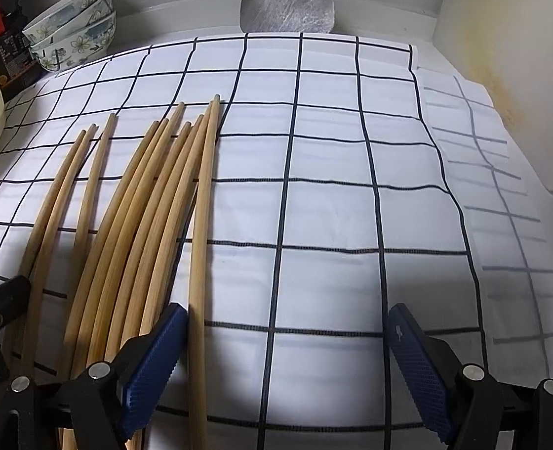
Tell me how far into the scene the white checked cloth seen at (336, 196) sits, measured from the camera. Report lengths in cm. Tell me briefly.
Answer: Roughly 15.3 cm from the viewpoint.
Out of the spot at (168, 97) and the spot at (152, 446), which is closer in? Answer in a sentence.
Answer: It's the spot at (152, 446).
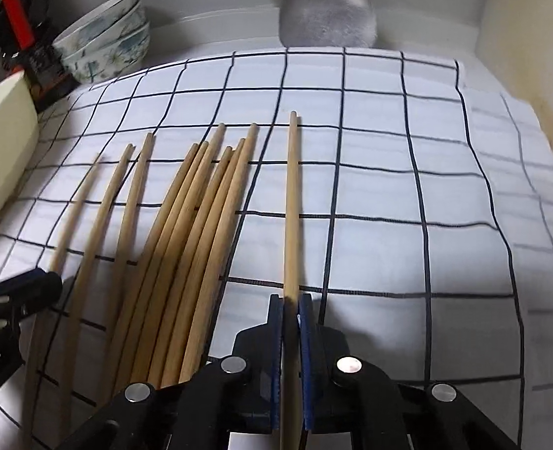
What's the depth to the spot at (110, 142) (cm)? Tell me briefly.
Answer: Around 22.5 cm.
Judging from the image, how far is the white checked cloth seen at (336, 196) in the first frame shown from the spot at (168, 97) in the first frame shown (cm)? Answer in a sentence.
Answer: It comes to 15.9 cm.
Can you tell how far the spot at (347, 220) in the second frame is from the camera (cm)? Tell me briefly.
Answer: 15.0 cm.
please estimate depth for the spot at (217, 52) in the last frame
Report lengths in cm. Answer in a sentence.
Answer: It's roughly 31.8 cm from the lens.
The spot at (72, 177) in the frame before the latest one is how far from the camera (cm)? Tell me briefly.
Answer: Approximately 17.0 cm.
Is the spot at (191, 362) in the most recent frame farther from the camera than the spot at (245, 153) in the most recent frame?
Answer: no
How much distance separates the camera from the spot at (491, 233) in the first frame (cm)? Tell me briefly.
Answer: Approximately 14.0 cm.
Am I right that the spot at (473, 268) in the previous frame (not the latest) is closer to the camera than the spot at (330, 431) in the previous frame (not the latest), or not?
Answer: no
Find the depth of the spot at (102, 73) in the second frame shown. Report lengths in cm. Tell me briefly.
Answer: 27.4 cm from the camera.
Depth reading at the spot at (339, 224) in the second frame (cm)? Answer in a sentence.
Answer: The depth is 14.9 cm.
